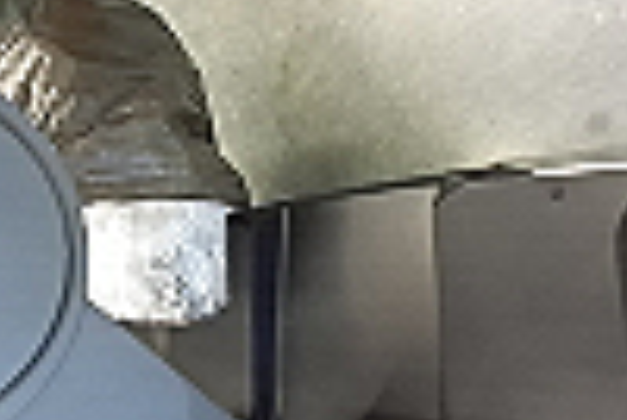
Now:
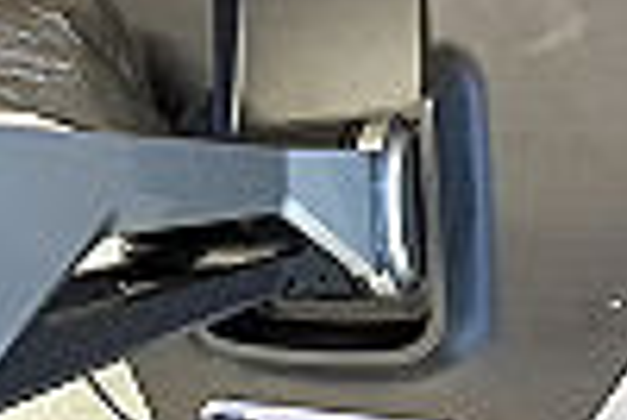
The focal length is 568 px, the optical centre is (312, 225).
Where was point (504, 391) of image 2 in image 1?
out of view
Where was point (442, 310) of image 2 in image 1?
out of view
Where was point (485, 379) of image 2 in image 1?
out of view
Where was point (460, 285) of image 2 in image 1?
out of view
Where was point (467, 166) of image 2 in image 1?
out of view
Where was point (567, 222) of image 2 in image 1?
out of view
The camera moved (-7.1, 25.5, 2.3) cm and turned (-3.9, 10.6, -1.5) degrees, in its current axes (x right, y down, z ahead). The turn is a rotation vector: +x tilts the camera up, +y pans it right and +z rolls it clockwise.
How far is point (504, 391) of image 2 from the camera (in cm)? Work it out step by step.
Match in image 1: out of view, so can't triangulate
Depth ~ 37.2 cm
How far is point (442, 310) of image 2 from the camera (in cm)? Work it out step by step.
Match in image 1: out of view, so can't triangulate
Depth ~ 36.3 cm
